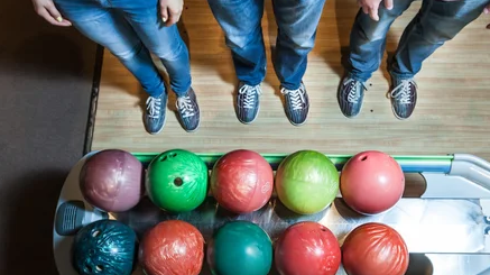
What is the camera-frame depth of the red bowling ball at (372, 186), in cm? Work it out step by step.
Edges: (339, 182), (405, 182)
True span across the line of sight ≈ 20.4 cm
Apparent span = 405 - 339 = 66 px
Focal length ≈ 470 px
Depth = focal length × true span / apparent span = 470 × 20.4 / 66 = 145.3 cm
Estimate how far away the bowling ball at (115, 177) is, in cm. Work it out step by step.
Edges: (79, 181), (143, 181)
True span across the line of sight ≈ 19.9 cm
Apparent span = 143 - 79 = 64 px
Depth = focal length × true span / apparent span = 470 × 19.9 / 64 = 146.1 cm
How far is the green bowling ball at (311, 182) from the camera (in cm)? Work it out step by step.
Edges: (307, 150), (307, 215)
True span across the line of sight ≈ 20.3 cm
Apparent span = 215 - 150 = 65 px
Depth = focal length × true span / apparent span = 470 × 20.3 / 65 = 146.8 cm
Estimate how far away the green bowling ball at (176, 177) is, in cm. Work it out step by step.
Edges: (176, 149), (176, 213)
True span across the line of sight ≈ 20.0 cm
Apparent span = 213 - 149 = 64 px
Depth = focal length × true span / apparent span = 470 × 20.0 / 64 = 146.9 cm
